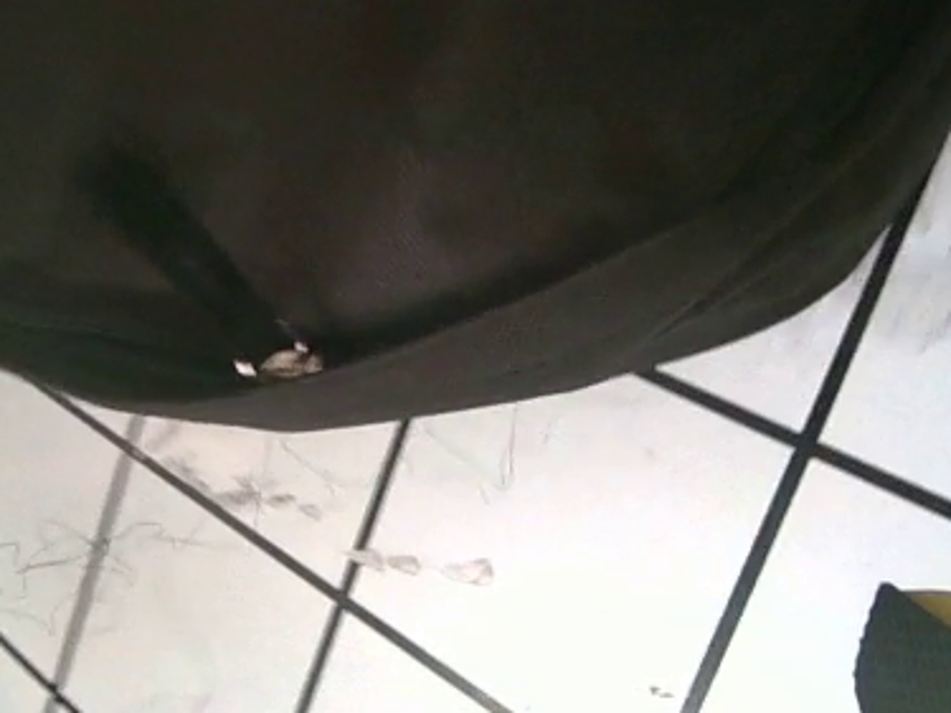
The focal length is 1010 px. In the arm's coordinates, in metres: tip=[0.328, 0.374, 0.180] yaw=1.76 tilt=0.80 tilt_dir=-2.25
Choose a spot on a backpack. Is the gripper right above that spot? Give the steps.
Backpack: pixel (325, 44)
Going straight down, the gripper lands at: (799, 497)
Gap right in the picture: about -0.064 m
Gap up in the picture: about 0.094 m
Picture right, in the arm's axes = (cos(yaw), sin(yaw)) = (cos(1.76), sin(1.76)) = (-0.188, 0.982)
Picture up, in the arm's axes = (-sin(yaw), cos(yaw)) = (-0.982, -0.188)
Move = gap right * picture right + gap up * picture up = -0.064 * (-0.188, 0.982) + 0.094 * (-0.982, -0.188) = (-0.080, -0.081) m
Goal = tip + move = (0.328, 0.374) + (-0.080, -0.081) = (0.248, 0.293) m
Length of the move = sqrt((-0.080)^2 + (-0.081)^2) = 0.114 m
Lined up (within 0.02 m)? 0.114 >= 0.02, so no
